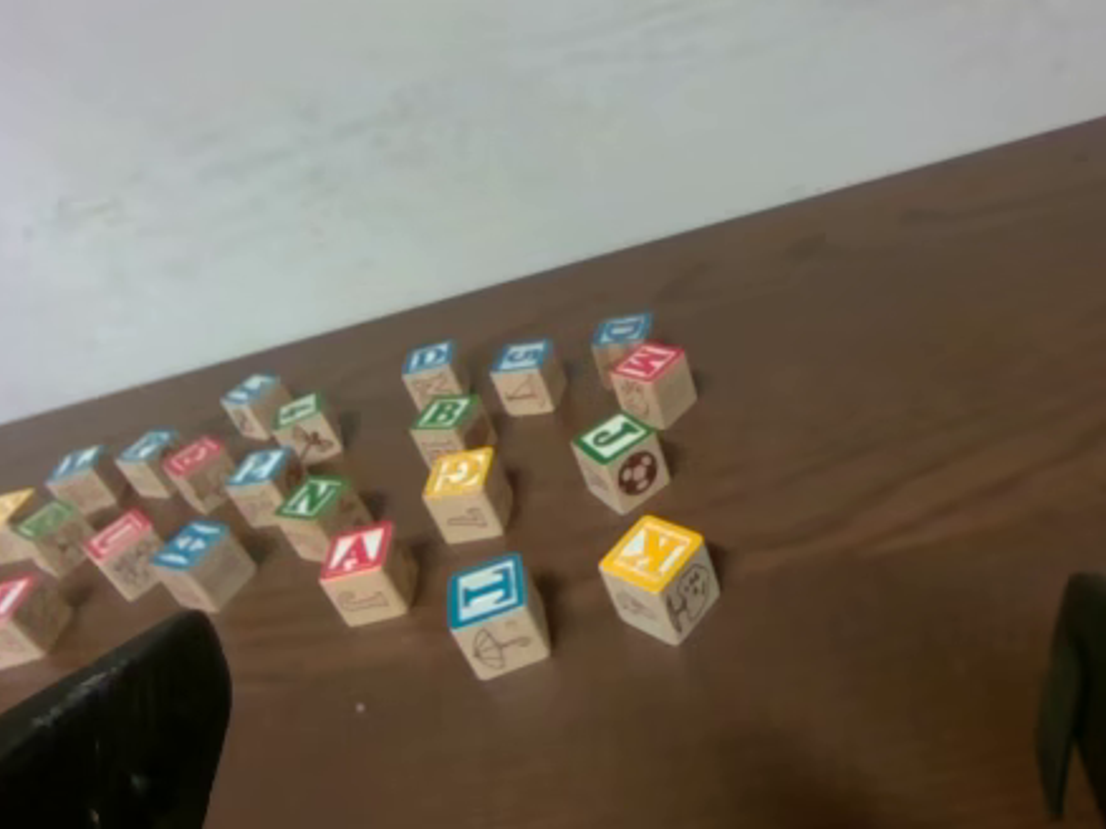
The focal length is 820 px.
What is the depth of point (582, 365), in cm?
49.5
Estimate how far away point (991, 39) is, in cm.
55.6
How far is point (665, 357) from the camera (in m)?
0.415
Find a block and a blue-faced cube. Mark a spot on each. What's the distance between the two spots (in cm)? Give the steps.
Block: pixel (660, 577), depth ≈ 29.2 cm
Blue-faced cube: pixel (205, 567), depth ≈ 38.6 cm
Offset across the image ≈ 21.1 cm
Depth offset = 38.6 − 29.2 = 9.4 cm
Distance = √(offset across the image² + depth offset²) = √(21.1² + 9.4²) = 23.1 cm
